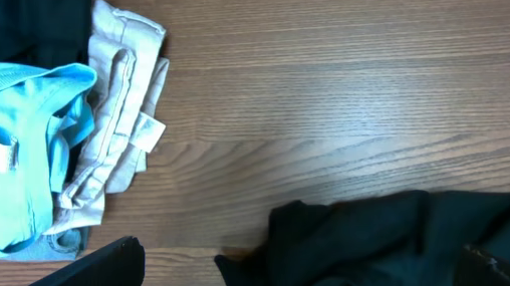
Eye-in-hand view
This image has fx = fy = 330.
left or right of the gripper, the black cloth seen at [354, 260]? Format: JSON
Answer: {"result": "right"}
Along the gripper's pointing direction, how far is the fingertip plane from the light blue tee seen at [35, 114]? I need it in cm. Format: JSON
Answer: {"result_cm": 16.4}
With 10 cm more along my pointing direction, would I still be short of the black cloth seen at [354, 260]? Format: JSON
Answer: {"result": true}
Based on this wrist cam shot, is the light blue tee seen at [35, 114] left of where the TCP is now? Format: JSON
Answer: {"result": true}
